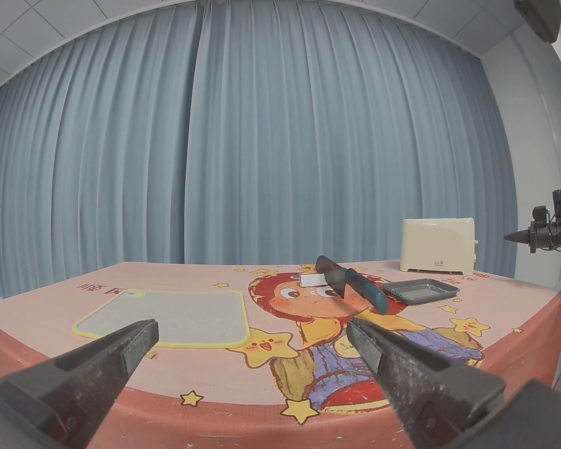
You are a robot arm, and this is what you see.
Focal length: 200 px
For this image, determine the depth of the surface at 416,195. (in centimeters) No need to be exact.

Around 130 cm.

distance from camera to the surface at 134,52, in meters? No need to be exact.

The camera is 1.04 m from the surface at 134,52.

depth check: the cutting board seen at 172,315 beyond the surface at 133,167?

No.

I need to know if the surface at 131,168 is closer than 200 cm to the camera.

Yes.

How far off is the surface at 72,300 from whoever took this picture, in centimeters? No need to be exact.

It's roughly 25 cm from the lens.

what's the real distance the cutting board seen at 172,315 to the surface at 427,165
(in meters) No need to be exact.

roughly 1.70 m

